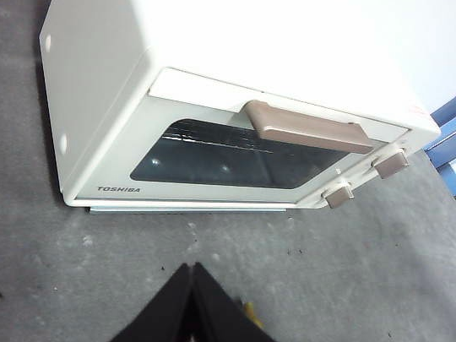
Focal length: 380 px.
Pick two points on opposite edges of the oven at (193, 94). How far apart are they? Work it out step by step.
Real size ≈ 37.1 cm
Edges: (47, 96), (410, 92)
Apparent size = √((410 - 47)² + (96 - 92)²) = 363 px
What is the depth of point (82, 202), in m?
0.34
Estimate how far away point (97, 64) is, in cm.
27.5
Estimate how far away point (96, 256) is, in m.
0.35
